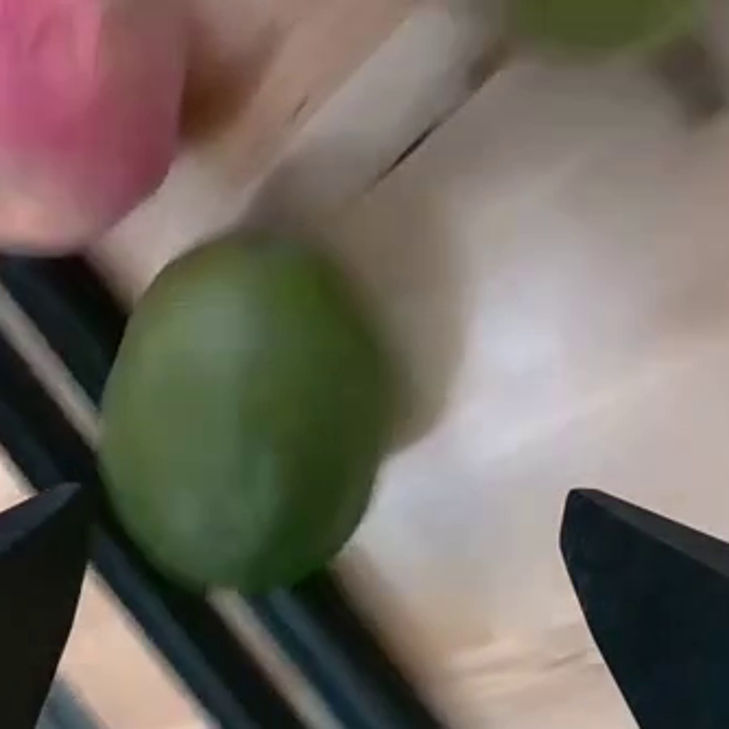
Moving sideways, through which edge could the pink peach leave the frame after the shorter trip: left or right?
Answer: left
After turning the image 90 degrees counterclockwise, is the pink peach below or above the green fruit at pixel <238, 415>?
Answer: below
